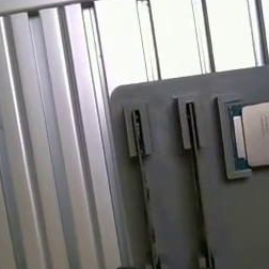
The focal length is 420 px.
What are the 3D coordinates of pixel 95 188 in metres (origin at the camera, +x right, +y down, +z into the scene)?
(-0.029, 0.040, 0.312)

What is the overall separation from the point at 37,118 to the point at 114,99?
0.060 m

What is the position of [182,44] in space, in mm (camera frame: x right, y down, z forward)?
(35, -66, 311)

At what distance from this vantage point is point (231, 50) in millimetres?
310

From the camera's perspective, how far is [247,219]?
11.86 inches

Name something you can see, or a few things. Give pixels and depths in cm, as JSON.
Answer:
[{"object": "ram", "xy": [148, 208], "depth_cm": 29.8}]

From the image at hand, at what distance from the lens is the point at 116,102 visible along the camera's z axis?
305 millimetres

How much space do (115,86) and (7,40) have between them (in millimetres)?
88

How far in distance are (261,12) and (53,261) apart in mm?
241

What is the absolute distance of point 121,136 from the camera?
30.7 cm

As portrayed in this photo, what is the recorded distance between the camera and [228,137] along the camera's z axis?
0.291 m

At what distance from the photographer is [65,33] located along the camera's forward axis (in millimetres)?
315

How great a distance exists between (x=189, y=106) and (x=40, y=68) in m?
0.117

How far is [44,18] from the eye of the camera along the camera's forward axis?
12.34 inches

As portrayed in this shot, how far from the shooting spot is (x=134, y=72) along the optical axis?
1.022 feet
